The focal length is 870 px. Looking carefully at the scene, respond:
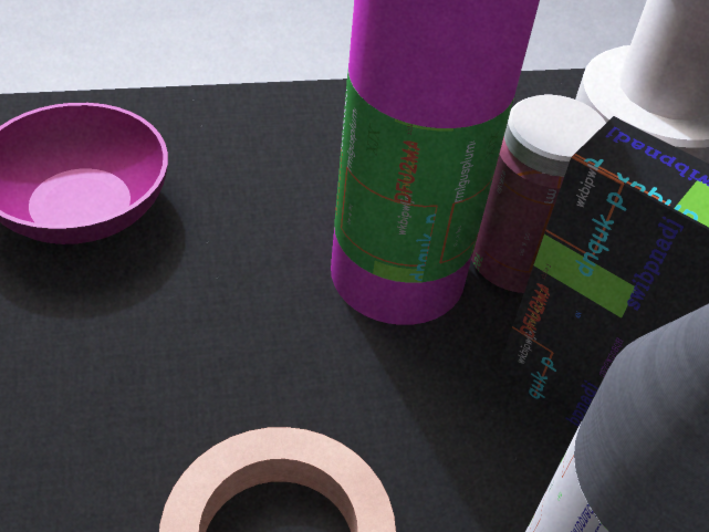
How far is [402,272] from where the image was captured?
19.69 inches

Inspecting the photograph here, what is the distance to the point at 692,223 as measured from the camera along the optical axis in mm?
369

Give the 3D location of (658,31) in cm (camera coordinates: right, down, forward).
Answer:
(21.4, -16.5, 60.8)

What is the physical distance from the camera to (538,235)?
51.4 cm

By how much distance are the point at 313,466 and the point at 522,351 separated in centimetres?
13.7

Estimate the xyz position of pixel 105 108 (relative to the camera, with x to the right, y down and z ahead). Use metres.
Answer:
(-0.169, -0.107, 0.592)

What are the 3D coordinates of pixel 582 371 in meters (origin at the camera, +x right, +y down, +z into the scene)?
(0.123, 0.057, 0.466)

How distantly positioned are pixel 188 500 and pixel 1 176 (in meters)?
0.27

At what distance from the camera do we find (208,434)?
0.47m

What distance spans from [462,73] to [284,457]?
0.21 metres

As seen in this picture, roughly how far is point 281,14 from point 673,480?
2.02 metres

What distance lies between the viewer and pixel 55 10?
2078 millimetres

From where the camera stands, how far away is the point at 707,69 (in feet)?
2.00

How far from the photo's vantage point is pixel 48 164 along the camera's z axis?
594 mm

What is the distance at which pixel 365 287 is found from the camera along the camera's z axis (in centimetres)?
52.0

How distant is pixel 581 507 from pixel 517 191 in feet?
0.77

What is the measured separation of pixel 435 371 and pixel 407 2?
226 mm

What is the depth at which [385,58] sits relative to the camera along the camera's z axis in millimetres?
404
